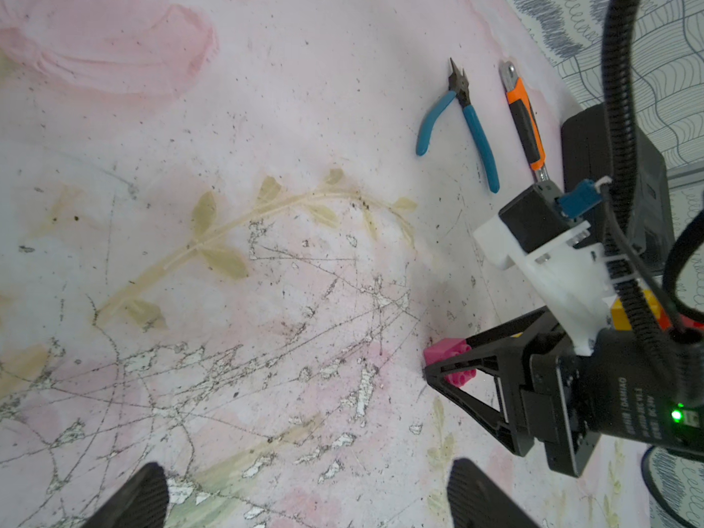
Please give the three-axis offset from the jaws to the pliers at pixel (x=457, y=79).
right by 14.6 cm / up by 11.1 cm / forward by 31.9 cm
